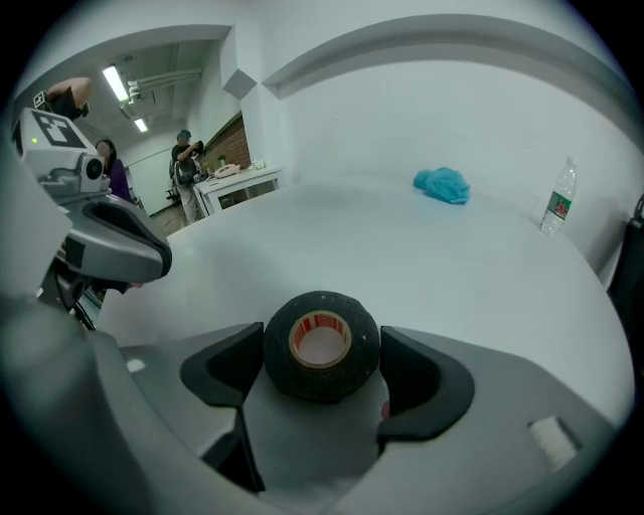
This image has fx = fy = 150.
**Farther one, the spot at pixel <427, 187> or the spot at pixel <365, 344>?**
spot at pixel <427, 187>

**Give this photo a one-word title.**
Gripping

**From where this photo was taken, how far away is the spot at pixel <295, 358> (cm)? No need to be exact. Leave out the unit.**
8

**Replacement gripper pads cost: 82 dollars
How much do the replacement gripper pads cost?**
82 dollars

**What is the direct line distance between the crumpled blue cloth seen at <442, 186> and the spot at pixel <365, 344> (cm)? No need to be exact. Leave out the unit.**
41

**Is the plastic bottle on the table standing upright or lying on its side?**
Standing upright

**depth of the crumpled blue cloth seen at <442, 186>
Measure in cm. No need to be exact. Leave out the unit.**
30

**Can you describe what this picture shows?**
Your gripper holds a roll of black tape over a white table with a crumpled blue item and a clear plastic bottle, while people and another gripper-like device are visible to the left.

